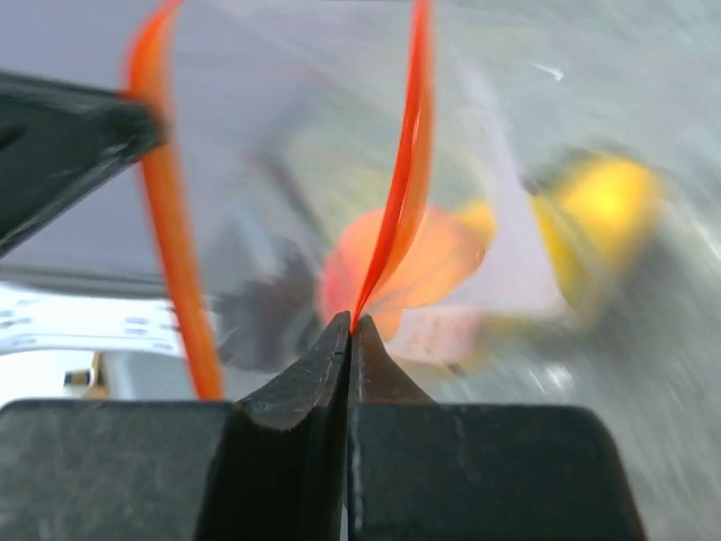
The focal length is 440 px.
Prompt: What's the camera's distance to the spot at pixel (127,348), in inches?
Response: 15.4in

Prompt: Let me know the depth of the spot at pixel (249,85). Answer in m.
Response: 0.572m

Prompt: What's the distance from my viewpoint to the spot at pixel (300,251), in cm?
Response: 55.6cm

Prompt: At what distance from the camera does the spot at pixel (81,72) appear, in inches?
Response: 18.4in

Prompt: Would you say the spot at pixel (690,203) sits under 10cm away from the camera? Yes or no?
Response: no

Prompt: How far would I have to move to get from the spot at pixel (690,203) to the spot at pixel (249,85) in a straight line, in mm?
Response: 502mm

